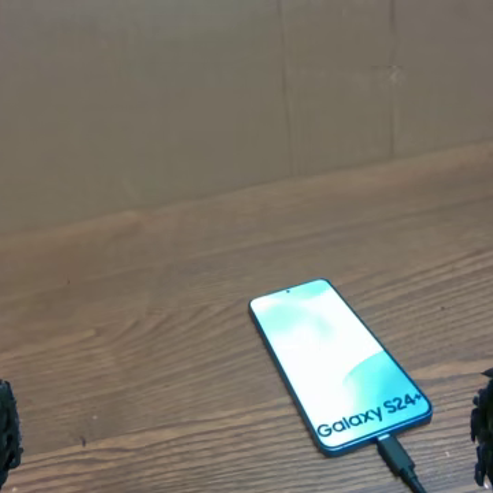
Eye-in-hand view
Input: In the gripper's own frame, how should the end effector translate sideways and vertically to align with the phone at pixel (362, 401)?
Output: right by 82 mm, down by 141 mm
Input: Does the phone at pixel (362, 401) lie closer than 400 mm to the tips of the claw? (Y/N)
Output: Y
